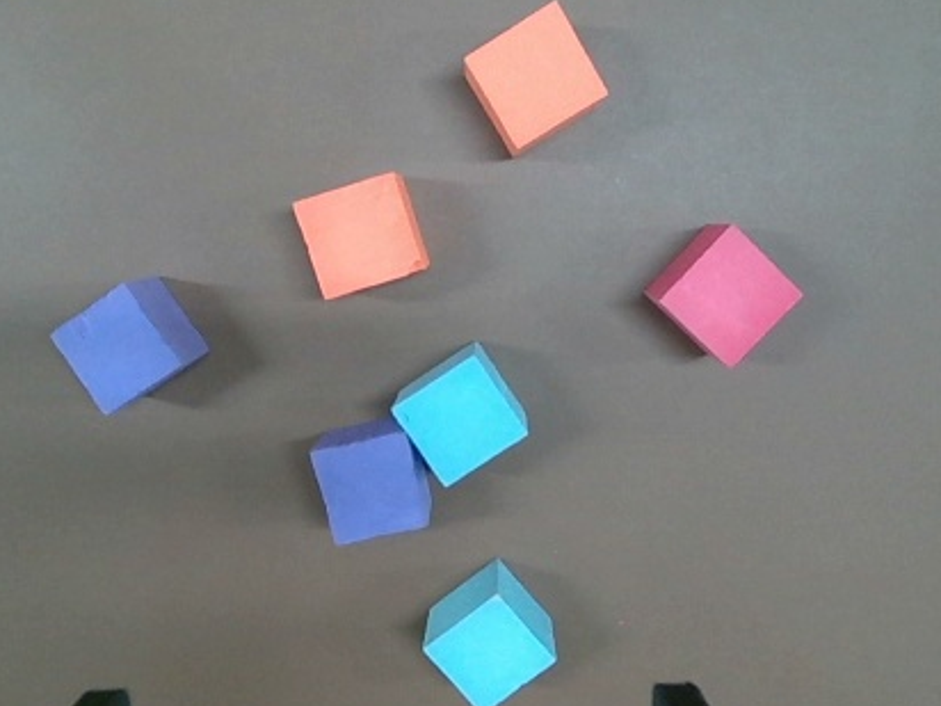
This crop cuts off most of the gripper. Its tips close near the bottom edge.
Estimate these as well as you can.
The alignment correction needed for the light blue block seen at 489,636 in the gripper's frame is 4 centimeters right and 15 centimeters down.
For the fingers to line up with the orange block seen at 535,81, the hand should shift 6 centimeters right.
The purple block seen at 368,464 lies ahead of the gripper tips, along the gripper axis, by 37 centimeters.
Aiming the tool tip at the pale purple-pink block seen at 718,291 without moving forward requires 17 centimeters right and 7 centimeters up.
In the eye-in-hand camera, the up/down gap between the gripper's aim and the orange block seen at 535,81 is 18 centimeters up.
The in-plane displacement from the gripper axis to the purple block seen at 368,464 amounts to 4 centimeters left and 4 centimeters down.
